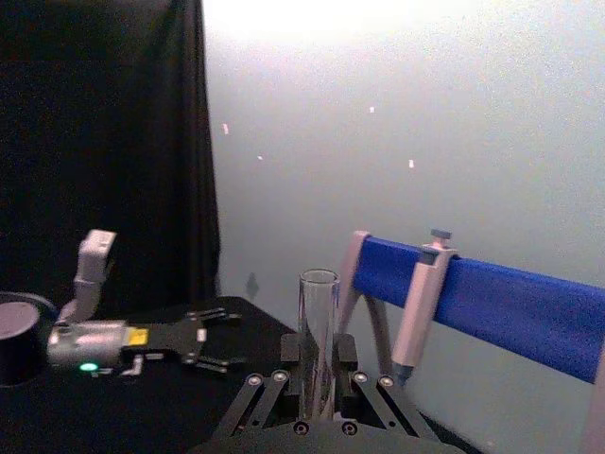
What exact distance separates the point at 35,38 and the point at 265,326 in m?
0.837

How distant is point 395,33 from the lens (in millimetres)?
530

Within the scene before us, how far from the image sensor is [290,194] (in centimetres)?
78.5

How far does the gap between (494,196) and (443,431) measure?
325 mm

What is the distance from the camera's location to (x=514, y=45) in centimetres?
40.3

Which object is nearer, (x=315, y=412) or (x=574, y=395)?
(x=315, y=412)

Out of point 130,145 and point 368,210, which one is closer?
point 368,210

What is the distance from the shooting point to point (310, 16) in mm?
677

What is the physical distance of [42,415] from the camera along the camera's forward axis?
20.28 inches

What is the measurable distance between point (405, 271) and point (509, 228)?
0.135 meters

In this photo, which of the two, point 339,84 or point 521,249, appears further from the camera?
point 339,84

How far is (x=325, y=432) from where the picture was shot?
0.324 ft

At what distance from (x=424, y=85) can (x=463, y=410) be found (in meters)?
0.439

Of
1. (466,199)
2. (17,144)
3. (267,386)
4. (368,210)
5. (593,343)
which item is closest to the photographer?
(267,386)

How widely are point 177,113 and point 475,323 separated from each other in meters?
0.953

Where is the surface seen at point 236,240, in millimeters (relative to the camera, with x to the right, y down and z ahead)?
(-172, 36, 1009)

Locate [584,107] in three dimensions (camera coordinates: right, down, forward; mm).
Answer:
(276, -116, 357)

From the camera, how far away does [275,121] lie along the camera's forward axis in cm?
80.4

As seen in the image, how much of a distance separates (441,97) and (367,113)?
0.134 m

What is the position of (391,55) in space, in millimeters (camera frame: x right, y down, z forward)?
(134, -251, 540)

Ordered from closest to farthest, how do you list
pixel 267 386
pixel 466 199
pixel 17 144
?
pixel 267 386
pixel 466 199
pixel 17 144

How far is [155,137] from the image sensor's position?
1.012m

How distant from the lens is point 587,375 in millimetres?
267
